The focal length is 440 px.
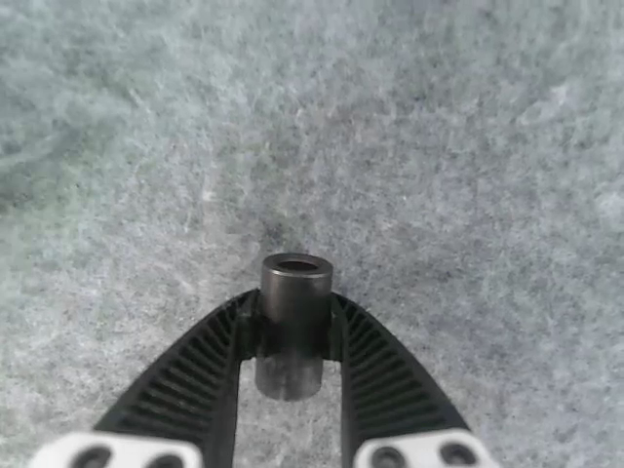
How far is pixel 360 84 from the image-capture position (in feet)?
0.440

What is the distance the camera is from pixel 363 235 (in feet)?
0.458

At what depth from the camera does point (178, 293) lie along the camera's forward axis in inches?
5.60

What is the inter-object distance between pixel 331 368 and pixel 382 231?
0.048m

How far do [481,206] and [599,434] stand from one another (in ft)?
0.290

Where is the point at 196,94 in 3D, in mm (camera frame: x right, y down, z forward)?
(-38, -43, 135)

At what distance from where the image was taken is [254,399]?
146 millimetres

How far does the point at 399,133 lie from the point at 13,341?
5.60 inches

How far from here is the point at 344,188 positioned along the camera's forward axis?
138 millimetres

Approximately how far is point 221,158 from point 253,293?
44 millimetres

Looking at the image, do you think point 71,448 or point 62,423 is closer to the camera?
point 71,448

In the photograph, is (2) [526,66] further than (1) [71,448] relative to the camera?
Yes

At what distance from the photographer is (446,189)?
13.7 centimetres

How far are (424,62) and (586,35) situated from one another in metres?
0.049

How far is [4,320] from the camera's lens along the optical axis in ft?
0.471

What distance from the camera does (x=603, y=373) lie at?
144 millimetres

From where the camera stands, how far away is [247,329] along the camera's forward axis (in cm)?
11.2

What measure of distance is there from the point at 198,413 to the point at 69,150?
0.320 feet

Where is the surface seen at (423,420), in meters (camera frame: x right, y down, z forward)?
(0.019, 0.035, 0.083)

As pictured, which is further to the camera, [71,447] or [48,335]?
[48,335]

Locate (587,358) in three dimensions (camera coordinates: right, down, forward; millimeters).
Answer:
(87, 40, 144)
